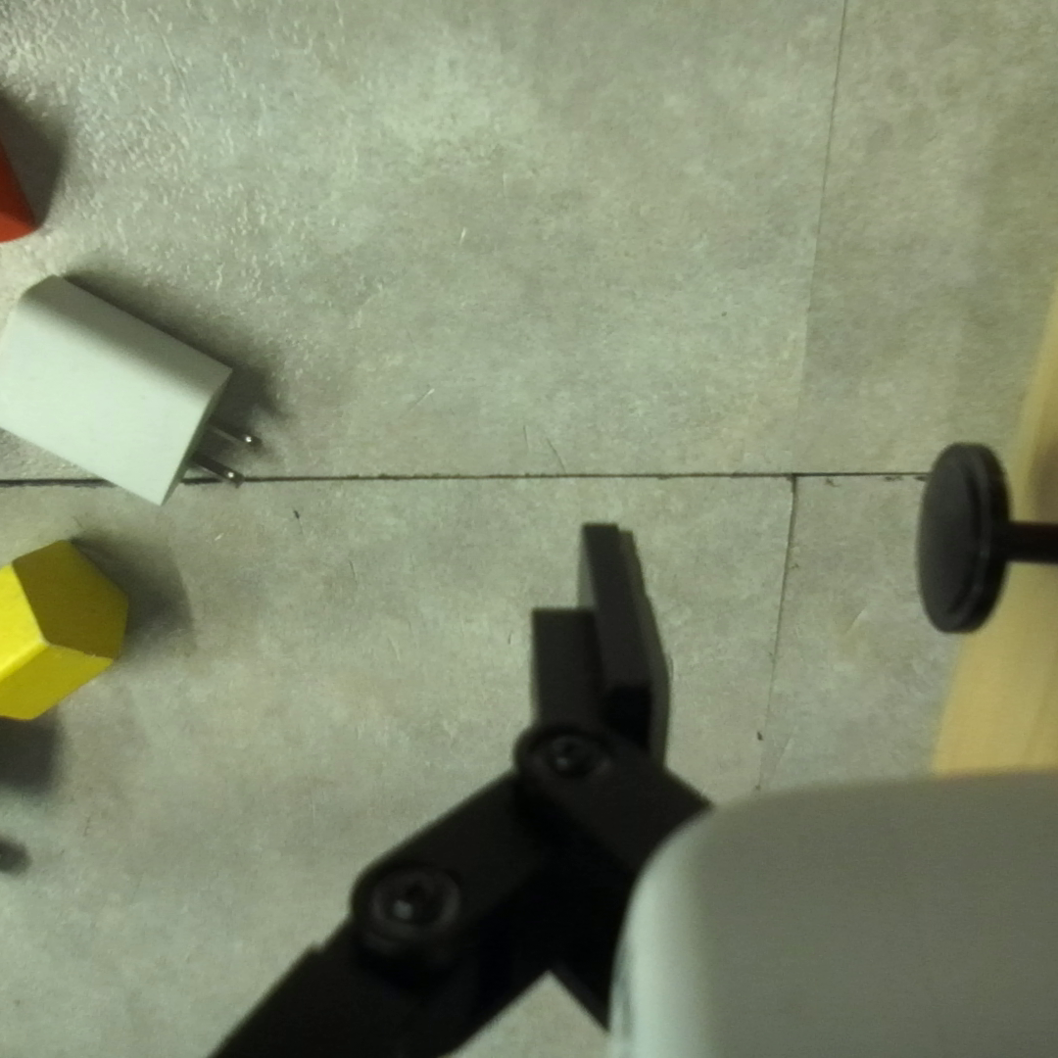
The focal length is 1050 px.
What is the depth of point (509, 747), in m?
0.349
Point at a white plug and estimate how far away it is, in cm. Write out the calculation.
Location: (101, 383)
Edges: (88, 470), (157, 330)
Span in the image = √((157 − 88)² + (470 − 330)²) = 156 px
Real span ≈ 4.2 cm
Distance = focal length × real span ÷ span in the image = 1050 × 4.2 ÷ 156 = 28.3 cm
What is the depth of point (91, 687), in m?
0.346
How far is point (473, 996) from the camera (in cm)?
9.8
